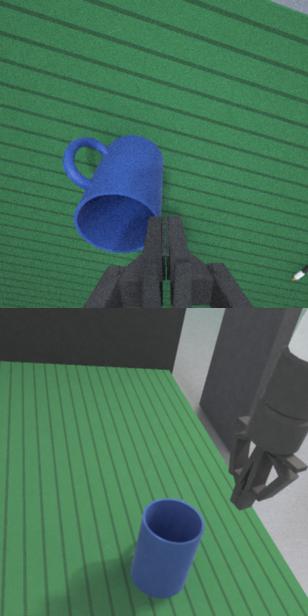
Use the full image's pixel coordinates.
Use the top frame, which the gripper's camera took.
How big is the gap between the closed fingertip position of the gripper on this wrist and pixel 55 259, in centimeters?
36.3

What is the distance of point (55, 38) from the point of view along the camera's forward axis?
0.742 feet

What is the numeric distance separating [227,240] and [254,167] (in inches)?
5.65

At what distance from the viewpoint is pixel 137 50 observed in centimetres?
22.6

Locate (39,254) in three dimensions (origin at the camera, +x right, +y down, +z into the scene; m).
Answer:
(-0.200, 0.177, 0.403)

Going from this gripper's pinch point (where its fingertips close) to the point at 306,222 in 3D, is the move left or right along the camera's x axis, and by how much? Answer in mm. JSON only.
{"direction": "right", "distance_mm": 229}

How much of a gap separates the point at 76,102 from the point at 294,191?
12.19 inches

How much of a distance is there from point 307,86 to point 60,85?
269mm

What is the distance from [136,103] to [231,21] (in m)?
0.125

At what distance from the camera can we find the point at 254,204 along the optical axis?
31.8cm

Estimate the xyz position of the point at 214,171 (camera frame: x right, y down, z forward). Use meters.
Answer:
(0.081, 0.023, 0.293)

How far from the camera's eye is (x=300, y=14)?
20.0 cm

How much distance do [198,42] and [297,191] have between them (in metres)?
0.241

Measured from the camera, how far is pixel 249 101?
24.3 centimetres

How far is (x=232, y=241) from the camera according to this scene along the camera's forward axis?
0.360 meters

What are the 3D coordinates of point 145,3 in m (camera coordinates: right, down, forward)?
(-0.007, -0.139, 0.206)

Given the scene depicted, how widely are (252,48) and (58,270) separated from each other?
0.472 m

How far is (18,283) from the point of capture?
0.453 meters

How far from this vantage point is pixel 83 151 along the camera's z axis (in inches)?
11.45

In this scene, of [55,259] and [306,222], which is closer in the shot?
[306,222]

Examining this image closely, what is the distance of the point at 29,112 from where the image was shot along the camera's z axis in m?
0.268
